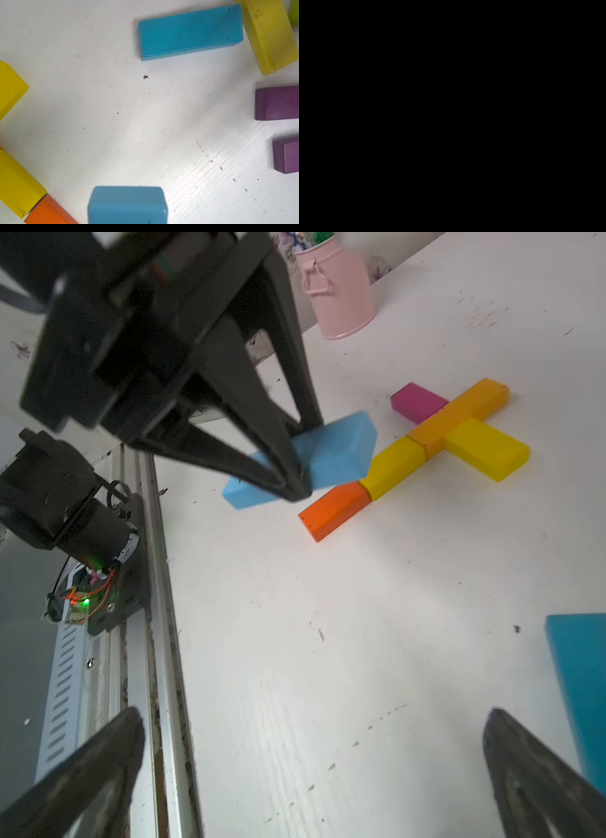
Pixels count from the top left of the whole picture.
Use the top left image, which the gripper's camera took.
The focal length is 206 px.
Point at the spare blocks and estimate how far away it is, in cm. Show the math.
Pixel: (290, 101)
Endpoints: (291, 85), (293, 118)
Size in pixels = sqrt((293 - 291)^2 + (118 - 85)^2) = 33 px
Real size: about 2.9 cm
Depth = focal length * real size / size in pixels = 206 * 2.9 / 33 = 18.1 cm
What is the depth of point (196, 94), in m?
0.200
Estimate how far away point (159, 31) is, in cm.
18.0
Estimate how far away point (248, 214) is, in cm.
21.6
